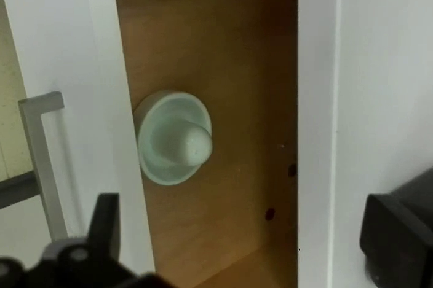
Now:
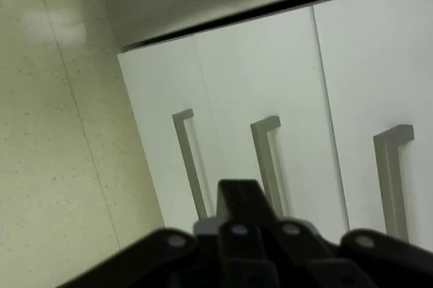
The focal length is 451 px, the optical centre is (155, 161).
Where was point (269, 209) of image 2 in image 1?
on the gripper
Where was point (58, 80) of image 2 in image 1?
out of view
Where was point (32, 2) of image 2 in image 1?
out of view
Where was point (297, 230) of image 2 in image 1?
on the gripper
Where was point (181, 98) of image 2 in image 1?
hidden
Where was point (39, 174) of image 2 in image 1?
out of view
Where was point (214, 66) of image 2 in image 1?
out of view
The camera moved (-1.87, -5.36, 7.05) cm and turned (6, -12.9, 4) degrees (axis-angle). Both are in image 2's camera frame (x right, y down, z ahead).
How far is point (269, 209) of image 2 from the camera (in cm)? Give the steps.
Same point in image 1: it moves with the camera, so can't triangulate
Depth by eye: about 14.1 cm
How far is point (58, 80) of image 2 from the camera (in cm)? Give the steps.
Same point in image 1: out of view, so can't triangulate
Depth by eye: about 96.9 cm
